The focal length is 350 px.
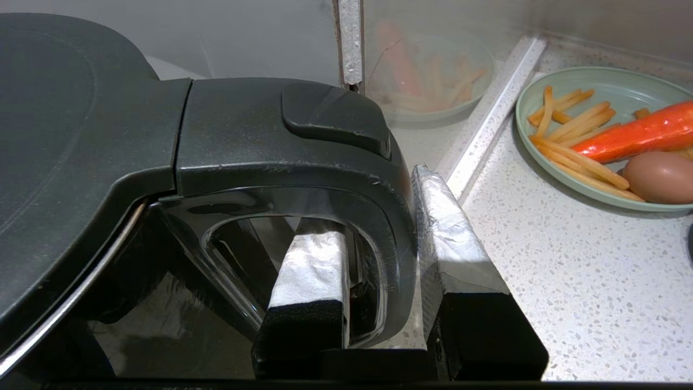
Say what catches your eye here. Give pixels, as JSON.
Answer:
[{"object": "electric kettle", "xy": [108, 135]}]

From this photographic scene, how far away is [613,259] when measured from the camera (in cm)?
28.9

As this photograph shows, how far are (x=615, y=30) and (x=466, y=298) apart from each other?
1.484ft

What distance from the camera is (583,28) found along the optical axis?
1.287ft

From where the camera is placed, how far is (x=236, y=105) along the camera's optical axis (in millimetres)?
92

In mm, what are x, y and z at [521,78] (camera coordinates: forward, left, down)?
(372, -187, -131)

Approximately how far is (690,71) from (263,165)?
0.495 meters

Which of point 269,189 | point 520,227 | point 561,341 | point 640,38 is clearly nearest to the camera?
point 269,189

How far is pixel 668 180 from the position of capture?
29.2 cm

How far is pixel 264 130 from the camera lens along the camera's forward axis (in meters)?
0.088

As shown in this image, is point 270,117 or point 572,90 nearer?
point 270,117

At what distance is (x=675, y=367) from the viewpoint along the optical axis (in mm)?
240

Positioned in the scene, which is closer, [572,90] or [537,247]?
[537,247]

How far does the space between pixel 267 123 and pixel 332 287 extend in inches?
1.71

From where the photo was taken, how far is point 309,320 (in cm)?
7.5

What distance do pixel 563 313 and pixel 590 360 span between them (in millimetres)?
34

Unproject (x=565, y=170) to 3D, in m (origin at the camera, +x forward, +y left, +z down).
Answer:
(0.326, -0.205, -0.030)

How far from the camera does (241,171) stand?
0.081m
